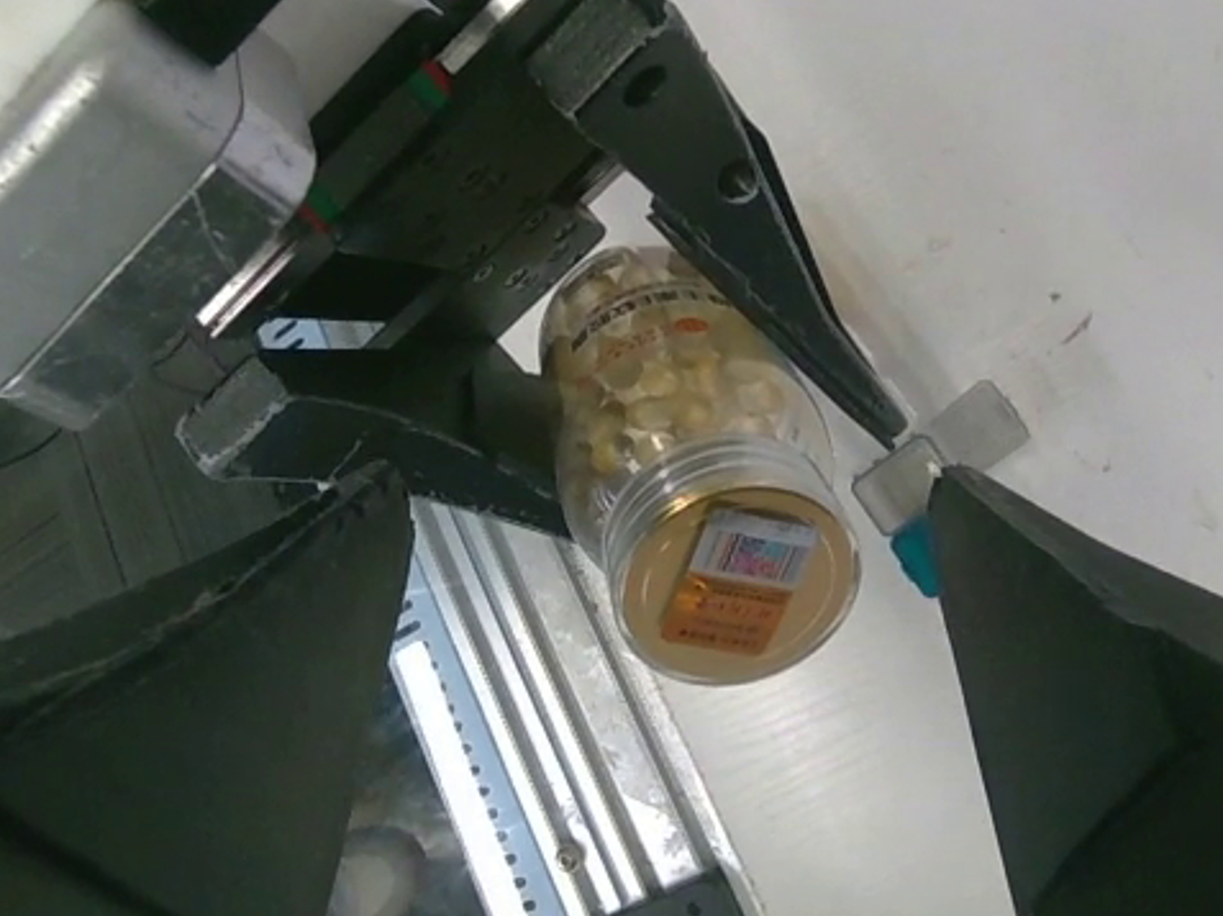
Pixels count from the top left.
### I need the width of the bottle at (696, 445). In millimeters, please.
About 49 mm.

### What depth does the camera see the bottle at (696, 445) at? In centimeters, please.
16 cm from the camera.

